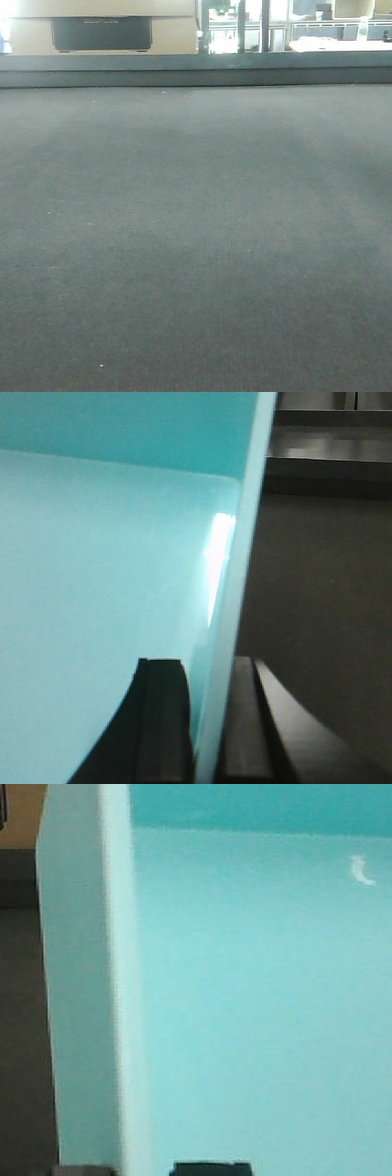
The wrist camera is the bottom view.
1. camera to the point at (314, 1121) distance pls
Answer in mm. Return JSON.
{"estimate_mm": 220}
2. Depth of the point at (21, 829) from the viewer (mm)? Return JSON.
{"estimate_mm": 764}
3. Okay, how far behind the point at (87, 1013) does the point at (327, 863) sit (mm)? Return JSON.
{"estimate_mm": 99}
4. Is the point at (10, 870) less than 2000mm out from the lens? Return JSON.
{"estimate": true}
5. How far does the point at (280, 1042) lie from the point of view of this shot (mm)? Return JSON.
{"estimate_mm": 225}
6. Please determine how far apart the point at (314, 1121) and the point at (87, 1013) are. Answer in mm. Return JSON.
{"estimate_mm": 97}
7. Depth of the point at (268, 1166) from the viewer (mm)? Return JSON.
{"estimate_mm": 212}
